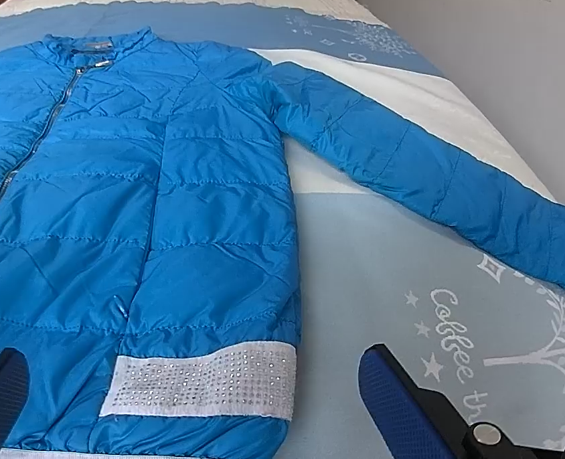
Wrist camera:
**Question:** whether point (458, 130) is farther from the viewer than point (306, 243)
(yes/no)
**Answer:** yes

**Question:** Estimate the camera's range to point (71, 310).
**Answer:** 20.3 cm

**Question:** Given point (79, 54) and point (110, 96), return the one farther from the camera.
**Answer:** point (79, 54)

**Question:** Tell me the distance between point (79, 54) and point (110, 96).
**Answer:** 16.4 cm

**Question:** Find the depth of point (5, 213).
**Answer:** 24.3 cm

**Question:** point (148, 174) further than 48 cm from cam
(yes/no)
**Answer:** no

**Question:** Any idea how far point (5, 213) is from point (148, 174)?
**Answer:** 11.4 cm

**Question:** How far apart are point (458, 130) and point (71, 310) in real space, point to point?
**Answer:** 50.2 cm

